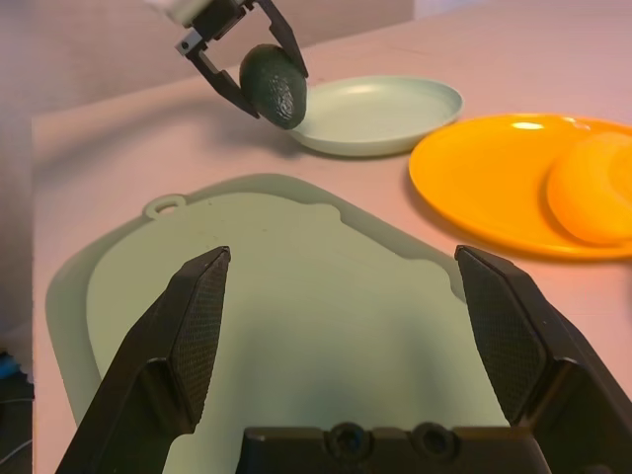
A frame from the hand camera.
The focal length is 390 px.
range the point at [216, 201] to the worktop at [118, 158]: 176 millimetres
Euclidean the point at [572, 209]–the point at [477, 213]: 58 millimetres
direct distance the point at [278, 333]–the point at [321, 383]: 40 millimetres
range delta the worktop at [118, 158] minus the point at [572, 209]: 194 millimetres
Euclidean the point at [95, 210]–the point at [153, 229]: 81 millimetres
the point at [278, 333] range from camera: 219 millimetres
